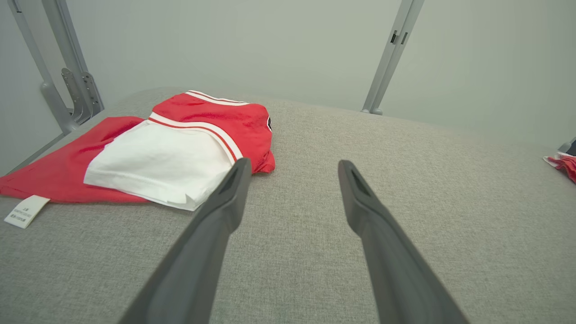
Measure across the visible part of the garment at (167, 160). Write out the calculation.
Real size ≈ 18.3 cm
Edge pixels: (113, 188), (267, 111)
Apparent size = sqrt((267 - 113)^2 + (188 - 111)^2) = 172 px
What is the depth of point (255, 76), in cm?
70.9
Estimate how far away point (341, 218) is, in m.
0.229
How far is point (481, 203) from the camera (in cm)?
27.2
